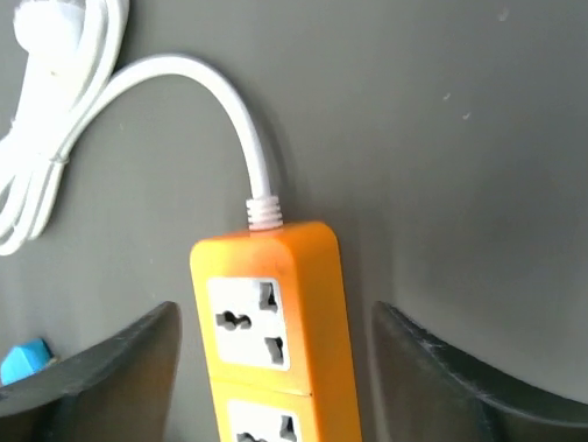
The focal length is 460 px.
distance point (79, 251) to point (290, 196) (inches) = 6
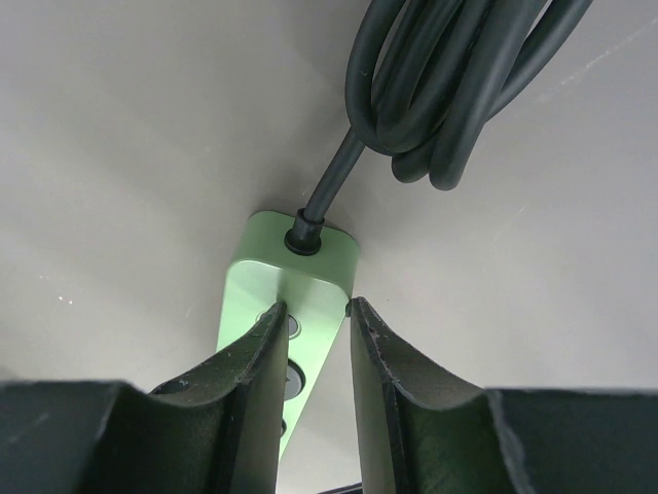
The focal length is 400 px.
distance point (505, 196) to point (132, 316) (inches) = 7
